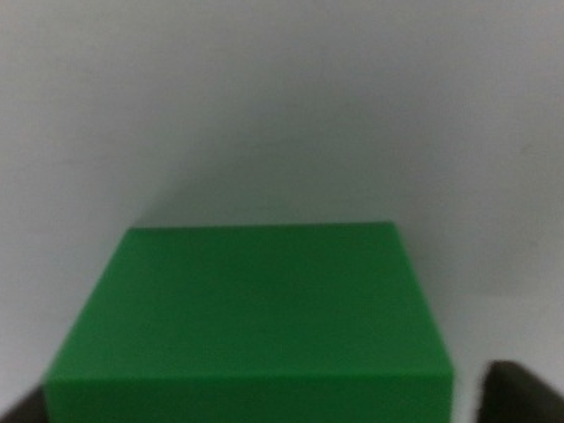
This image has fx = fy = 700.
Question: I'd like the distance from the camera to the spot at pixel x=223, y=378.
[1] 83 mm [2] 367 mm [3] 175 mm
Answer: 1

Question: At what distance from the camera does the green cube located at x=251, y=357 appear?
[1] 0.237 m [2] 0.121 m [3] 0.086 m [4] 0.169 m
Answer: 3

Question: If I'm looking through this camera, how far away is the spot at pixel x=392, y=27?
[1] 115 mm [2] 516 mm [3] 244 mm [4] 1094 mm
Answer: 1

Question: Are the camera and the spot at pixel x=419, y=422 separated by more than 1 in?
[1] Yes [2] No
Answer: 1

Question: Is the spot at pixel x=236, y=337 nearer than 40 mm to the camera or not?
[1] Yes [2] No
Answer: 2

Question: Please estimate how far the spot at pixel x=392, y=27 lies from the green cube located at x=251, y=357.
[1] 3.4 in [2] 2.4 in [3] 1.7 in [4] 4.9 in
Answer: 2

